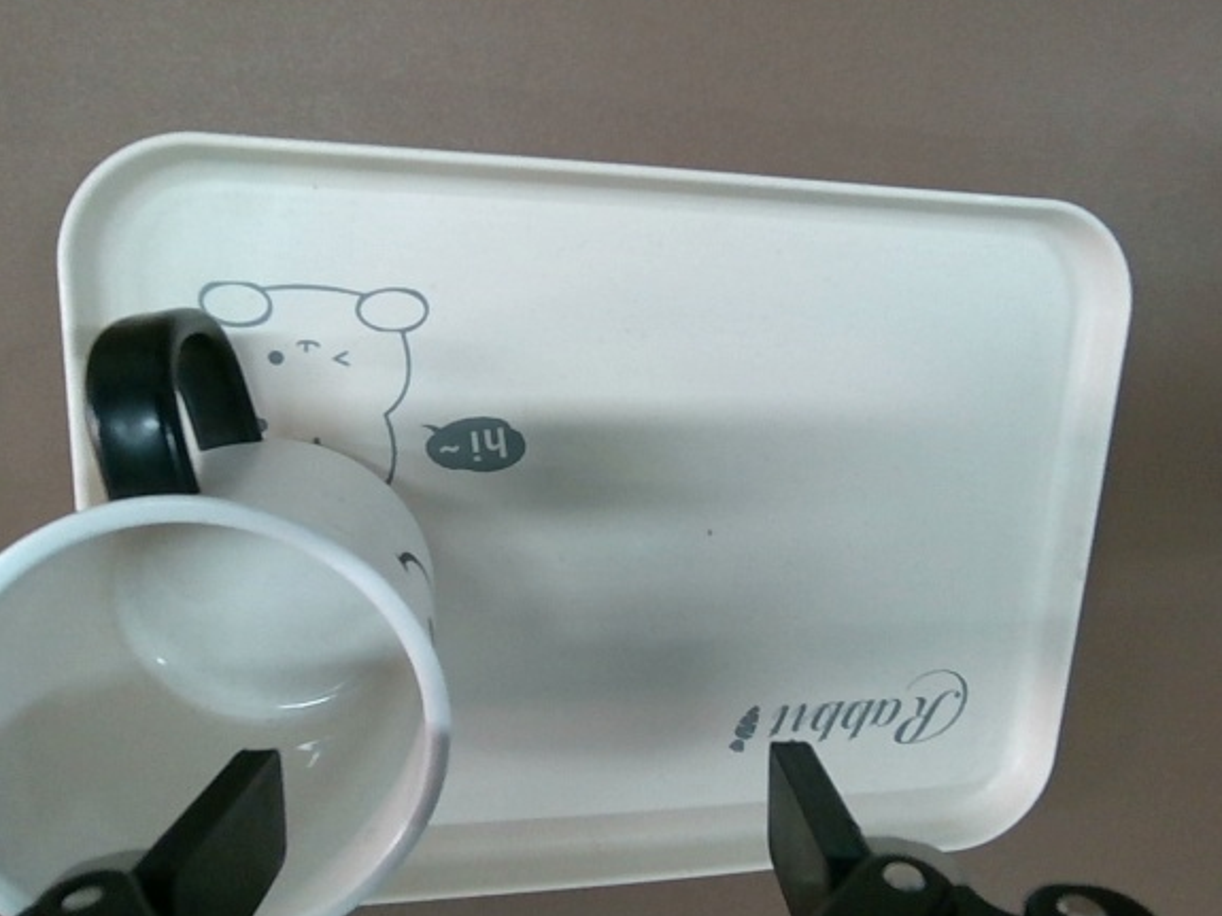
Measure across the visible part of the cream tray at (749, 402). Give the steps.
Real span ≈ 22.3 cm
Edges: (548, 889), (602, 164)
Apparent span = √((602 − 548)² + (889 − 164)²) = 727 px
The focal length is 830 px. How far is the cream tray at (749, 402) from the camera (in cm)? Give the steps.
Depth = focal length × real span ÷ apparent span = 830 × 22.3 ÷ 727 = 25.5 cm
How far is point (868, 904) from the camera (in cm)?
9.9
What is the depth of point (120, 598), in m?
0.199
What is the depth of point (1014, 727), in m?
0.294
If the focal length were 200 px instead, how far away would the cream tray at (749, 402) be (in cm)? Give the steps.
Depth = focal length × real span ÷ apparent span = 200 × 22.3 ÷ 727 = 6.1 cm
